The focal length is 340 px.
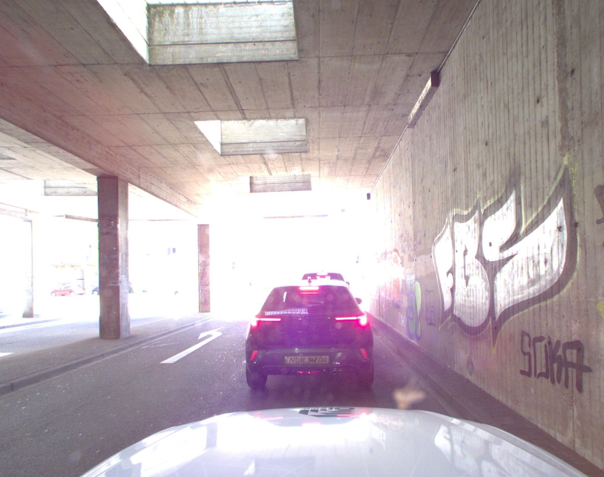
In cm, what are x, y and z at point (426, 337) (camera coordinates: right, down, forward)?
(242, 190, 629)

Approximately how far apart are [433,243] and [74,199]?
1399cm

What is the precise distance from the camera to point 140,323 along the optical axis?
1252cm

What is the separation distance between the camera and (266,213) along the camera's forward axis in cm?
1704

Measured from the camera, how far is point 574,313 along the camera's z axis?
257 cm

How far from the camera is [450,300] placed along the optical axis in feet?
17.2

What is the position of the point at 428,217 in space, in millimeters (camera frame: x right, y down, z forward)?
(2402, -369, 6337)

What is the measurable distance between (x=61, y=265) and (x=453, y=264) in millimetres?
56221

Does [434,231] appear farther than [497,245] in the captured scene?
Yes

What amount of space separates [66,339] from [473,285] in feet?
33.5

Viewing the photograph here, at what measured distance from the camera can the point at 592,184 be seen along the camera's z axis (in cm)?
249

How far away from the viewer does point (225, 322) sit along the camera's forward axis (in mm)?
12500

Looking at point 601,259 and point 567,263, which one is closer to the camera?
point 601,259

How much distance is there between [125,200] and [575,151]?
9.58 m

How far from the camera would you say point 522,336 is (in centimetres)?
326

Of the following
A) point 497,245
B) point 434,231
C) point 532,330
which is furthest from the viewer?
point 434,231

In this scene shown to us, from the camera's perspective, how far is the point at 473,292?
14.4ft

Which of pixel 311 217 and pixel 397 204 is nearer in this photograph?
pixel 397 204

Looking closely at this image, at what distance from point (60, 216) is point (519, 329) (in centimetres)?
2021

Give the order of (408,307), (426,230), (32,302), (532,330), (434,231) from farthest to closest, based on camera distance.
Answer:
(32,302)
(408,307)
(426,230)
(434,231)
(532,330)

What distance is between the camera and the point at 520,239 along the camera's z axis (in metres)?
3.34

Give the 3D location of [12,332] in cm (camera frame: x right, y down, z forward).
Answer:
(-979, 321, 1192)

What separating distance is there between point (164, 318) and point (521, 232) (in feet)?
45.5
